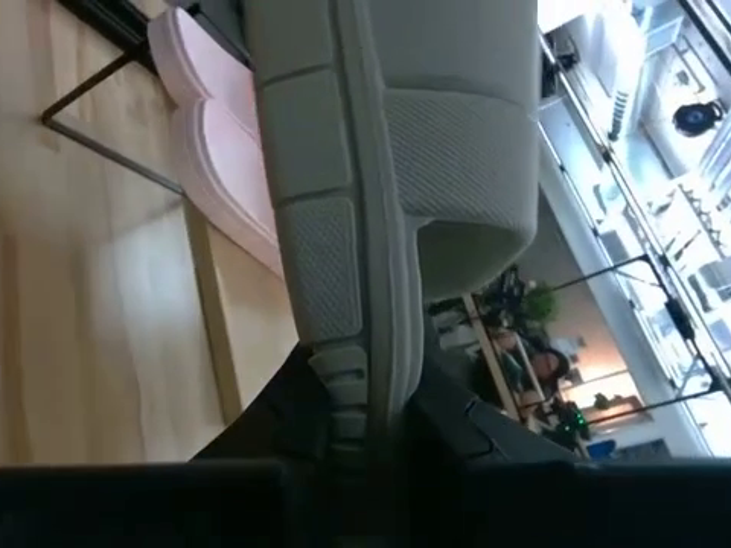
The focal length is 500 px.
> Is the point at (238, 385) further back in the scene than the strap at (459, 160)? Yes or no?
yes
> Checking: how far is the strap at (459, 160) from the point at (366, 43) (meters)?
0.026 m
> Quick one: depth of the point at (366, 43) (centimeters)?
8.5 cm
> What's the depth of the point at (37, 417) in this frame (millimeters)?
306 mm
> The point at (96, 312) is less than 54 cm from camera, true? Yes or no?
yes
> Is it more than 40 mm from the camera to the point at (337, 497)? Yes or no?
yes
